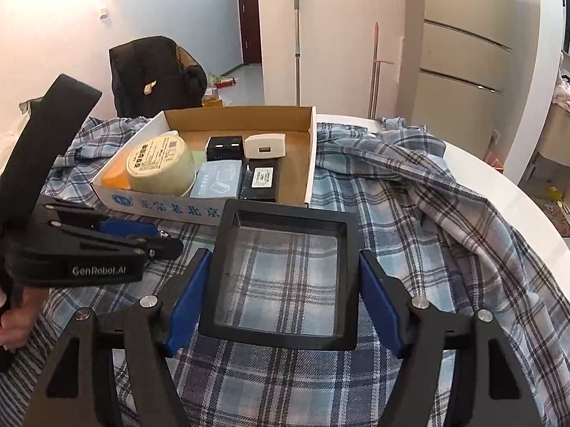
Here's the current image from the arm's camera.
<question>Suppose a robot must pull the plaid cloth @ (x=437, y=236), not push it, so it lines up with the image centre. Which side of the plaid cloth @ (x=437, y=236) should the gripper hold, left or right?</question>
<answer>Left.</answer>
<question>Does the cardboard box @ (x=197, y=124) come after or before the image centre in a right-to-left scan?</question>
<answer>After.</answer>
<question>If I pad the canvas so the cardboard box @ (x=197, y=124) ends up centred, which side needs the extra padding, left or right?</question>
<answer>Left.</answer>
